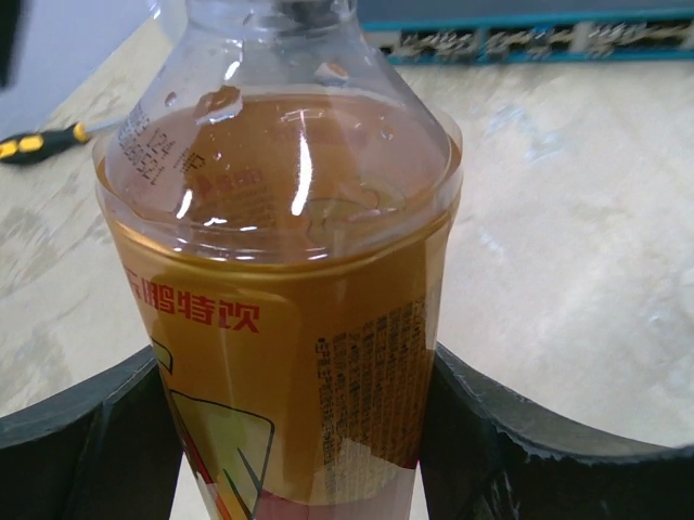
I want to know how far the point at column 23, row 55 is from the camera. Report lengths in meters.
about 0.461 meters
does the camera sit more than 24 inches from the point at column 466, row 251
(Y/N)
N
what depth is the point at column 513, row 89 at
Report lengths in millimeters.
about 359 millimeters
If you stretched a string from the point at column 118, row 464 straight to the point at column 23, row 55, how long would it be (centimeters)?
about 53.3 centimeters
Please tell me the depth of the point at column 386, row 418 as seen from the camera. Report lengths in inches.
about 3.7 inches
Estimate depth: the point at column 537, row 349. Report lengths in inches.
about 11.2 inches
